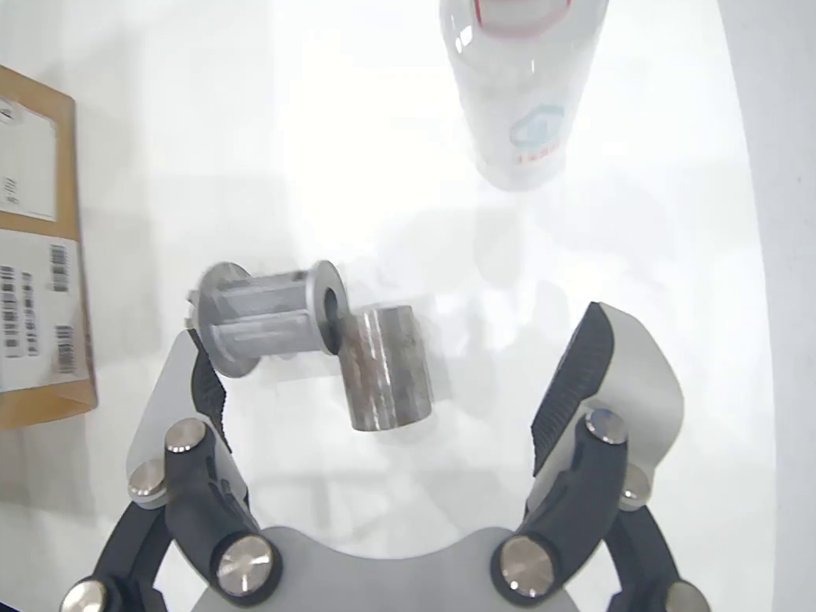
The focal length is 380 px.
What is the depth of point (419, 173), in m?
0.19
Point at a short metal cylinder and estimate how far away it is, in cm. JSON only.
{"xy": [388, 372], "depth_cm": 17.0}
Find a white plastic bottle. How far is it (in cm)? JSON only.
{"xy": [524, 51], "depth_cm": 8.2}
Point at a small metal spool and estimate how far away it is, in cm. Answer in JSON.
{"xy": [266, 320], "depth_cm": 16.9}
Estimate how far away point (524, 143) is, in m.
0.12
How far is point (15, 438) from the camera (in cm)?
30.2
